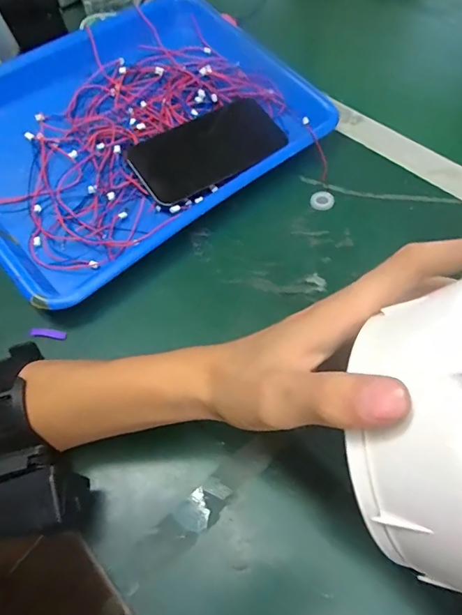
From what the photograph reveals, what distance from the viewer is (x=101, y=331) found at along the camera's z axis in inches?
13.08

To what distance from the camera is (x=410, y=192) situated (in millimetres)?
398

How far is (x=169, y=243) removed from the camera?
349 millimetres

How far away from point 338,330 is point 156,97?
341 mm

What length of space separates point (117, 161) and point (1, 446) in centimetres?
26.4

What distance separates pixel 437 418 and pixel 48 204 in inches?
13.97

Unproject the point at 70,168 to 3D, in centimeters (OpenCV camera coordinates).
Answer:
(-14.4, -12.5, 39.2)

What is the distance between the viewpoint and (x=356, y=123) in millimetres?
449

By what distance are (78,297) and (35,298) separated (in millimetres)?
30

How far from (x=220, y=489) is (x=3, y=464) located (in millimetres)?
126

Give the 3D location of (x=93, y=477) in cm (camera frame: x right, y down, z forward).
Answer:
(-8.5, 10.4, 26.8)

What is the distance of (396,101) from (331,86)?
18.1 cm

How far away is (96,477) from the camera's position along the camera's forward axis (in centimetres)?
26.9

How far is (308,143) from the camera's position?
40.1 cm

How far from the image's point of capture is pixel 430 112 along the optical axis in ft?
3.635

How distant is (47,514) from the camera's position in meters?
0.232

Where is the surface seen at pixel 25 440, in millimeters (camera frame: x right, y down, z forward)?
(-116, 75, 247)

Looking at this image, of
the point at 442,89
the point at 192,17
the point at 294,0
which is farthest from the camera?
the point at 442,89

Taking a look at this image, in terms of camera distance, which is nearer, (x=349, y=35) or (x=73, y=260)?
(x=73, y=260)

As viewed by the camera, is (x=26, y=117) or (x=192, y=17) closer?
(x=26, y=117)

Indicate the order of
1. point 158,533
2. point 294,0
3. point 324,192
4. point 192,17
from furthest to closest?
point 294,0 > point 192,17 > point 324,192 > point 158,533

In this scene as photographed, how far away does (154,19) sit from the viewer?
461 millimetres

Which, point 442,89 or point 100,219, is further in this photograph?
point 442,89
